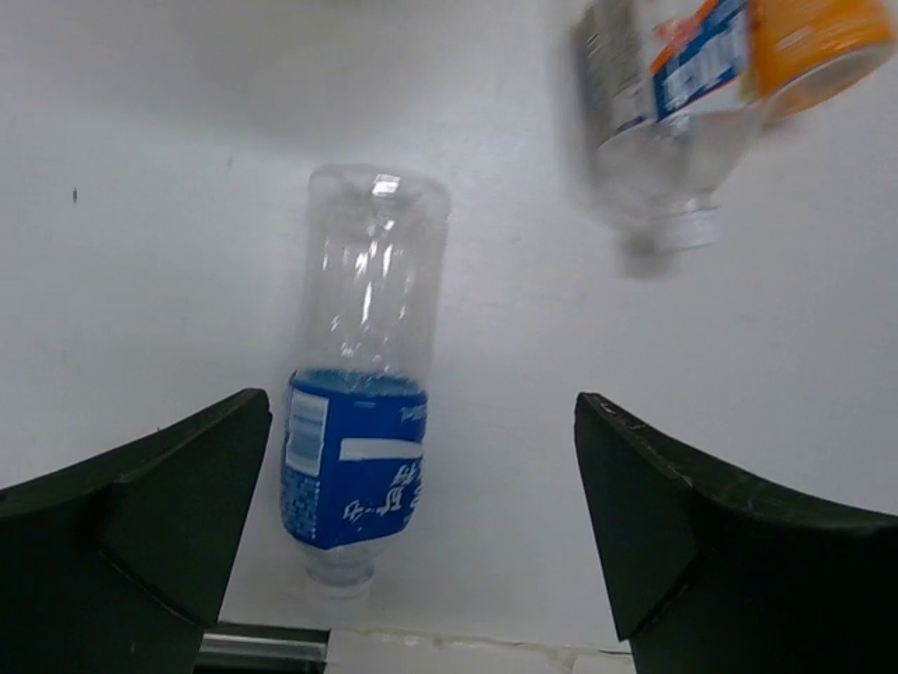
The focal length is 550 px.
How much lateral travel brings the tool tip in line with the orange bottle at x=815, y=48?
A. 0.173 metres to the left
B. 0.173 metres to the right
B
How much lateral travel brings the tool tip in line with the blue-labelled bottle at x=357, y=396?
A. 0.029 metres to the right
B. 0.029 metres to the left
B
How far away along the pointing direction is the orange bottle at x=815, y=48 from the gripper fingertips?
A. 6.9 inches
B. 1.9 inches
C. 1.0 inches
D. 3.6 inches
A
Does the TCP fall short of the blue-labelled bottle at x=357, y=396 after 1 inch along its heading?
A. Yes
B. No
A
